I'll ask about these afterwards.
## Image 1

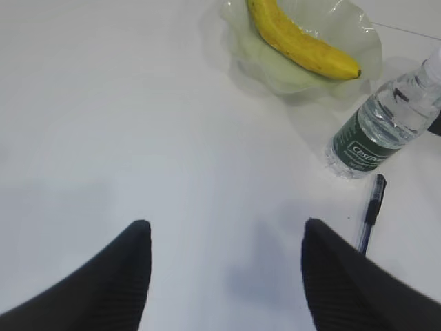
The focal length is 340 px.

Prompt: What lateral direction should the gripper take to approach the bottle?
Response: right

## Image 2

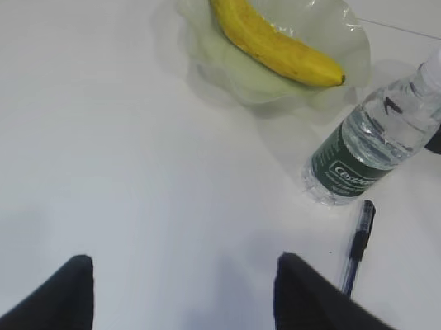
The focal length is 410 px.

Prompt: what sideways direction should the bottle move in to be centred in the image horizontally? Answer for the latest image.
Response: left

